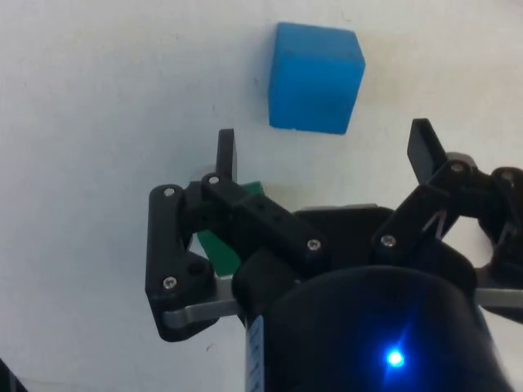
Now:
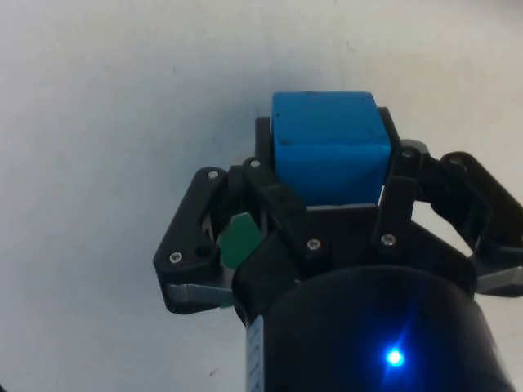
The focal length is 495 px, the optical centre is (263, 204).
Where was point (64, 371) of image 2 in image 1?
[63, 343]
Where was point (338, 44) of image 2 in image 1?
[331, 17]
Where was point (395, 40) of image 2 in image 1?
[385, 14]
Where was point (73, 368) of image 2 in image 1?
[71, 340]
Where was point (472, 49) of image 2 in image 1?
[458, 24]
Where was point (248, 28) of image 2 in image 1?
[246, 0]
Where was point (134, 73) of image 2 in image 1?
[136, 44]
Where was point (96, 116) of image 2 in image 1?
[99, 86]
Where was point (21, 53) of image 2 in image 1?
[28, 22]
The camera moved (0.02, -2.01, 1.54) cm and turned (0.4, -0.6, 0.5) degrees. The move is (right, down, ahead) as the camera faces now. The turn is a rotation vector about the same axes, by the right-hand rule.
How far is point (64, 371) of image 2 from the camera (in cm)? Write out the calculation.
Same point in image 1: (63, 343)
Lens distortion: small
Without the rotation = (63, 343) rotated by (-0.4, 0.6, -0.5) degrees = (70, 348)
Parallax in y = 348 - 371 = -23 px
Pixels from centre = 348 - 204 = 144 px
Depth = (focal length × move down - pixels from centre × move ahead) / parallax = (495 × (-2.01) - 144 × 1.54) / (-23) = (-994.95 - 221.76) / (-23) = -1216.71 / (-23) = 52.9 cm
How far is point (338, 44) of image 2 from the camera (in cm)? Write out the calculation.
Same point in image 1: (331, 17)
Lens distortion: small
Without the rotation = (331, 17) rotated by (-0.4, 0.6, -0.5) degrees = (334, 20)
Parallax in y = 20 - 44 = -24 px
Pixels from centre = 20 - 204 = -184 px
Depth = (focal length × move down - pixels from centre × move ahead) / parallax = (495 × (-2.01) - (-184) × 1.54) / (-24) = (-994.95 - (-283.36)) / (-24) = -711.59 / (-24) = 29.6 cm
